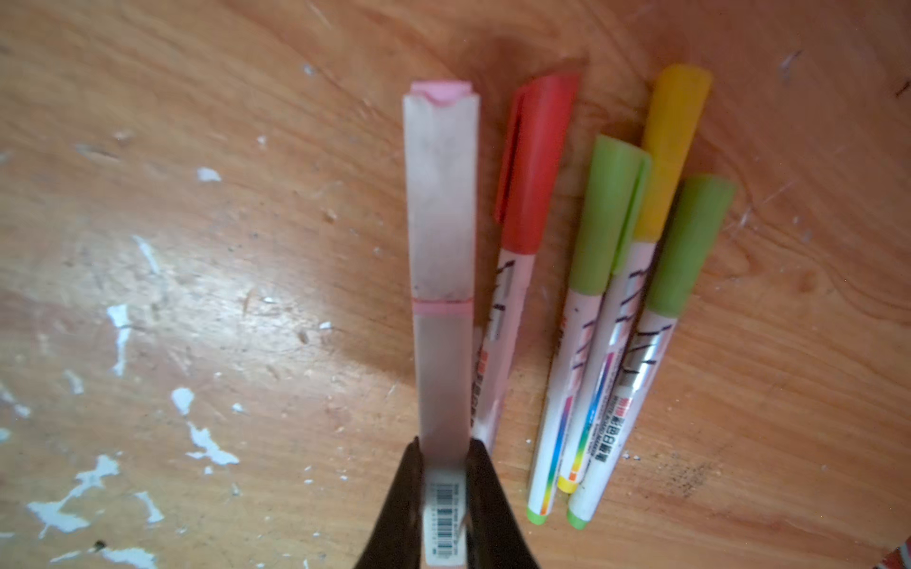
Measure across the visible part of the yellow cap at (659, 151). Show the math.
Actual span ≈ 1.2 cm
Edges: (642, 146), (686, 161)
Apparent span = sqrt((686 - 642)^2 + (161 - 146)^2) = 46 px
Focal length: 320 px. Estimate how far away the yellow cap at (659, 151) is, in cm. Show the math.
Distance from the camera = focal length * actual span / apparent span = 320 * 1.2 / 46 = 8.3 cm
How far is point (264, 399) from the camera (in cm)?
10.4
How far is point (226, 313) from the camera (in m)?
0.092
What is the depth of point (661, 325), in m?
0.106
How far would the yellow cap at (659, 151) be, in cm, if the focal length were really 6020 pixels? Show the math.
Distance from the camera = focal length * actual span / apparent span = 6020 * 1.2 / 46 = 157.0 cm
